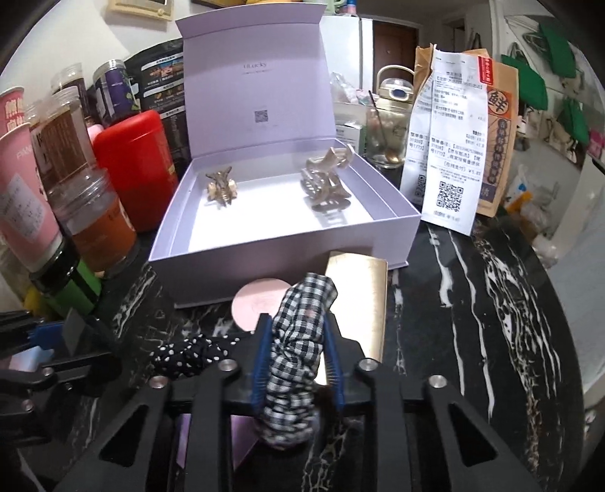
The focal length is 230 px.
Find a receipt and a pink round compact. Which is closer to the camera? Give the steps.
Receipt: pixel (458, 115), depth ≈ 19.8 cm
Pink round compact: pixel (261, 296), depth ≈ 16.9 cm
Depths: 16.9 < 19.8
Closer: pink round compact
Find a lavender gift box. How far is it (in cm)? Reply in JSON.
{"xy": [259, 101], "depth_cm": 28.4}
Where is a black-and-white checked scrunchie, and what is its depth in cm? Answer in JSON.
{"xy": [284, 426], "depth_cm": 8.9}
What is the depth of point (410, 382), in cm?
7.0
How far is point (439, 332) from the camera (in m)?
0.159
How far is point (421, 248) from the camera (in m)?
0.229
